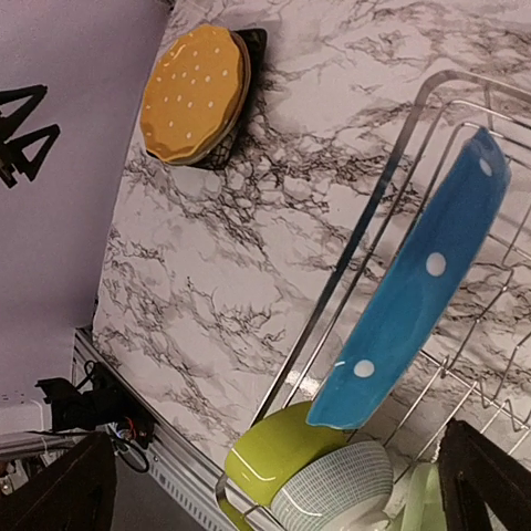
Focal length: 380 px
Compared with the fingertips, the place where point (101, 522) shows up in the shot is lower.
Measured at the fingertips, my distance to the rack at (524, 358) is 26.0 cm.
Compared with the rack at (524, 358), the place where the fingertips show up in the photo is lower.
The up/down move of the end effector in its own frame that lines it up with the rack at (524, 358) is 9.6 cm down.
